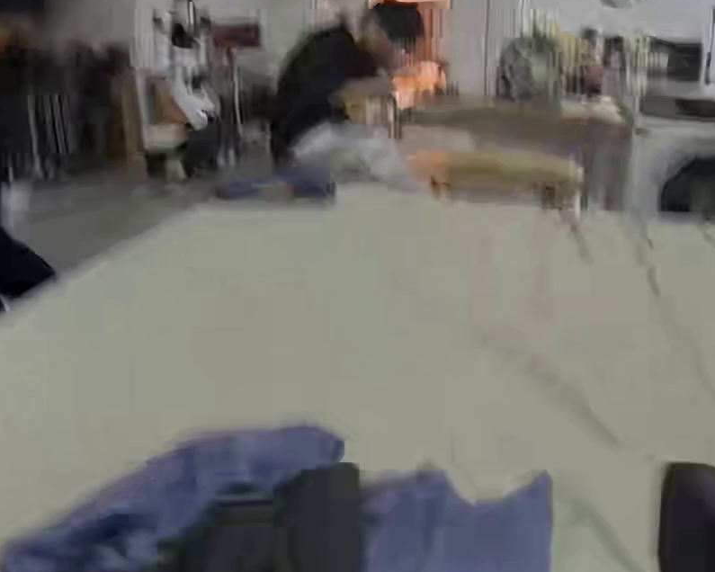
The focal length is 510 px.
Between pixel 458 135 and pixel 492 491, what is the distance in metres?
1.551

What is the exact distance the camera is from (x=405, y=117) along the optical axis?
5.752ft

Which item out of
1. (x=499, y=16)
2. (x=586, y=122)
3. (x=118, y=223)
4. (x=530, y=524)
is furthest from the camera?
(x=499, y=16)

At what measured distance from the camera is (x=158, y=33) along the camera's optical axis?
3325mm

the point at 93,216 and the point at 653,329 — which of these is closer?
the point at 653,329

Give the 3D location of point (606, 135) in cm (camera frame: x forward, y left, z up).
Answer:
(154.4, -83.4, 51.7)

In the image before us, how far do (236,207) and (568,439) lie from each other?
849mm

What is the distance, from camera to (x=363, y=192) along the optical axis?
119.2 cm

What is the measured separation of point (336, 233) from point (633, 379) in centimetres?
59.4

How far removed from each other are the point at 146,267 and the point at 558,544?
735 millimetres

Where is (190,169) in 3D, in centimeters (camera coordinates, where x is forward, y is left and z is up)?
(367.1, 126.6, 81.8)

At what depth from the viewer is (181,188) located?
3774mm

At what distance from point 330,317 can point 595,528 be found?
0.421 meters

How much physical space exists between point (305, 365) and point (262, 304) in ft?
0.532

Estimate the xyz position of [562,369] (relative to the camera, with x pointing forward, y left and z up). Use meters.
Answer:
(0.545, -0.228, -0.098)

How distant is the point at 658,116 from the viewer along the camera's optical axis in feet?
4.433

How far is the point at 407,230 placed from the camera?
3.146ft

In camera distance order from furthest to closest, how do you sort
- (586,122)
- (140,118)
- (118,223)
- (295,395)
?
(140,118) > (118,223) > (586,122) > (295,395)

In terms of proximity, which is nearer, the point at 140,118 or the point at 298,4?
the point at 140,118

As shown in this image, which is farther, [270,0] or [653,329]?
[270,0]

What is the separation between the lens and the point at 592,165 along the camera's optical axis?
172.2 cm

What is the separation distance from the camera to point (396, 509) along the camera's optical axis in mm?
388

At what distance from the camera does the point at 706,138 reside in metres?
1.311
